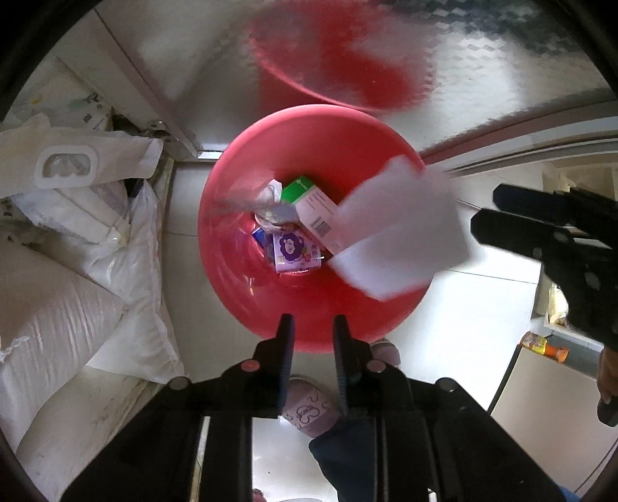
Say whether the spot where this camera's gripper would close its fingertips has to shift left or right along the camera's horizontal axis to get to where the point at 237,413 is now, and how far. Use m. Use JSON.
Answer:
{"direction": "left", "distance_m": 0.021}

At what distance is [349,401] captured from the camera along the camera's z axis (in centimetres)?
7.0

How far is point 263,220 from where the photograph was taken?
26.0cm

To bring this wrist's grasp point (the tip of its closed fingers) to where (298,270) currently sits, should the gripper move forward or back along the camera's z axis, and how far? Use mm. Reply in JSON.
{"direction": "forward", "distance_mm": 143}

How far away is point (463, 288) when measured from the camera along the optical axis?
1.495ft

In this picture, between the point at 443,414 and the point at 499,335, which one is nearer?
the point at 443,414

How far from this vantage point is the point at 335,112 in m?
0.154

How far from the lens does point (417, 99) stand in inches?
5.48

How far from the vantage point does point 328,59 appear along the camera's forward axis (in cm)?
11.0

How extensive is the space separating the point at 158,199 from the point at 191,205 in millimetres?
54

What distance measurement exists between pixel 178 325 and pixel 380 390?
36.0cm

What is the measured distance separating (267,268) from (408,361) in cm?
37.2

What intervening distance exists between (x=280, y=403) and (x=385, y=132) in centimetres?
19.3

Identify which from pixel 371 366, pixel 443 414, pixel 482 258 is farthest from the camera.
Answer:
pixel 482 258

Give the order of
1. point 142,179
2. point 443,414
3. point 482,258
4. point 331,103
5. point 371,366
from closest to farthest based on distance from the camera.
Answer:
point 443,414, point 371,366, point 331,103, point 142,179, point 482,258

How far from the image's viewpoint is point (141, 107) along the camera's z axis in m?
0.135

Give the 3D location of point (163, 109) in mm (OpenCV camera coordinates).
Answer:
(-140, -142, 157)

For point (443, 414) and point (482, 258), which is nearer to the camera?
point (443, 414)

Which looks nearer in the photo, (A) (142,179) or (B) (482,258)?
(A) (142,179)

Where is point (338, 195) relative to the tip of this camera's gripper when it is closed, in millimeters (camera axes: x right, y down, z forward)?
(32, -111, 145)

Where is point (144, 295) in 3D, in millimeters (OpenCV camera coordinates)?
(-199, 44, 227)

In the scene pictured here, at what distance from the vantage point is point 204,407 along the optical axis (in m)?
0.063

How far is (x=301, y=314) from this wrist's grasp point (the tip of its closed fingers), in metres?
0.108

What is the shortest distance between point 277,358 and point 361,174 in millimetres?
206

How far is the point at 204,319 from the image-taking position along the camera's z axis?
33.9cm

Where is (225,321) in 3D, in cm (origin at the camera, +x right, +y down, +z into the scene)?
(-13.6, 9.8, 34.6)

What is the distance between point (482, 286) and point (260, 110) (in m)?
0.586
